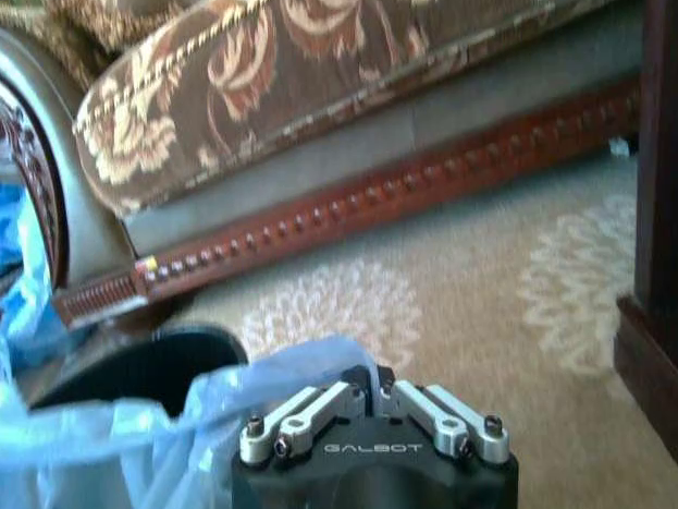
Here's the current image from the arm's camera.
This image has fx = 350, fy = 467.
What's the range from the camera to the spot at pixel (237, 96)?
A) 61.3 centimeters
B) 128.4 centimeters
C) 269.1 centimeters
A

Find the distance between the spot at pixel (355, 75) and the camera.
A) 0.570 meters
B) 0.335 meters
A

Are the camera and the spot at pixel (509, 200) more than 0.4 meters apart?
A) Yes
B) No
A

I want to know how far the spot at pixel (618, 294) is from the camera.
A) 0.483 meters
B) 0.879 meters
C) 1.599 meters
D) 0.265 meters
A

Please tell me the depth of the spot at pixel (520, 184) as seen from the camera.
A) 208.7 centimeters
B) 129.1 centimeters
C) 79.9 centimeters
C

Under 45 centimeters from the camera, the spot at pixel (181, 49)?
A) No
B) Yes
A

